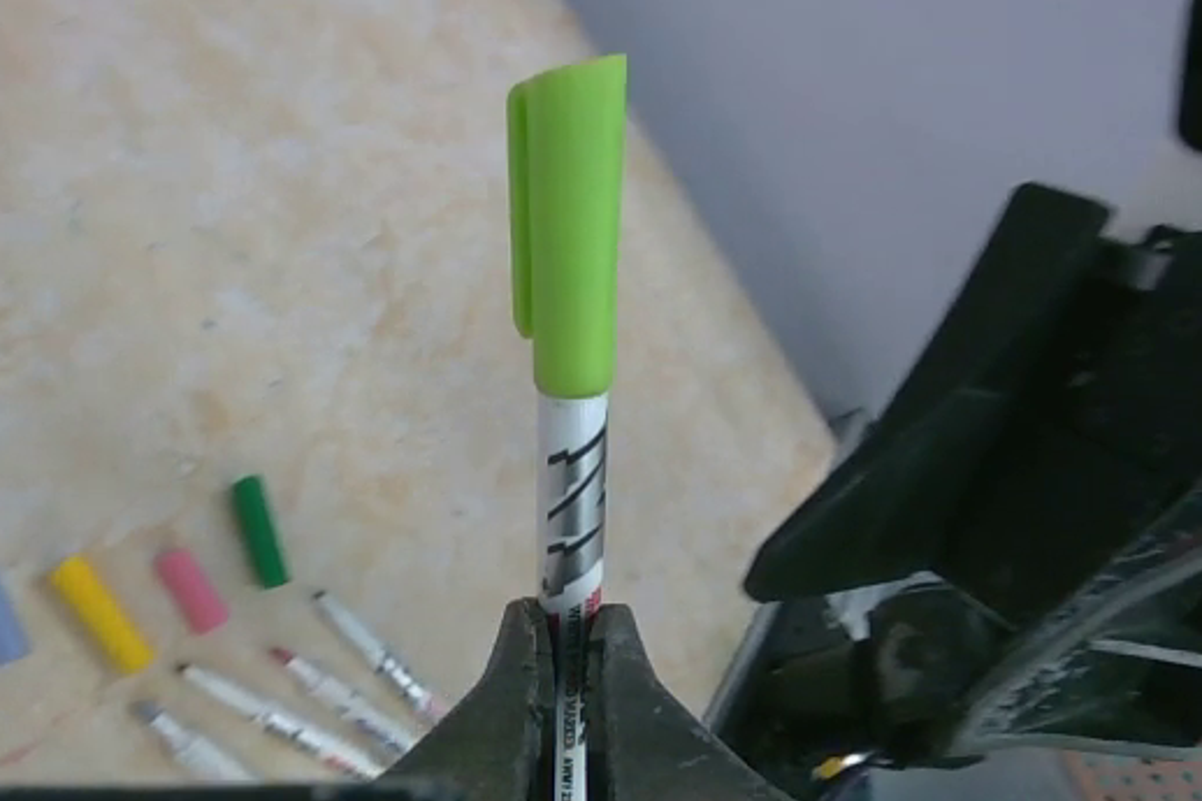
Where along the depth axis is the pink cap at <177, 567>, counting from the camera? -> 0.314 m
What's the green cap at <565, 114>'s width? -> 0.014 m
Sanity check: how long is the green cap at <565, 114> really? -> 0.040 m
